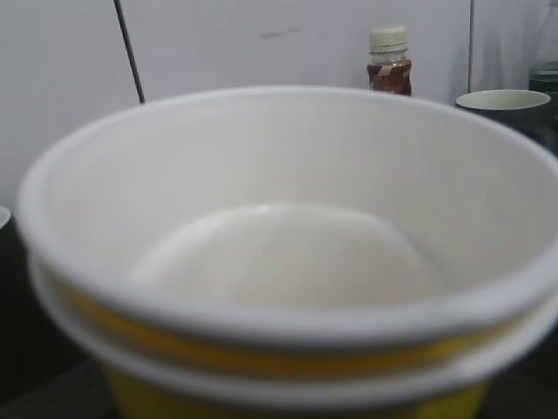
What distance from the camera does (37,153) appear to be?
1.126ft

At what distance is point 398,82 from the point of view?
14.34 inches

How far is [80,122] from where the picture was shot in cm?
35.2

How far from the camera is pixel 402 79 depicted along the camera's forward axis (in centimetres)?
36.5

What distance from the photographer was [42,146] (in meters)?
0.34
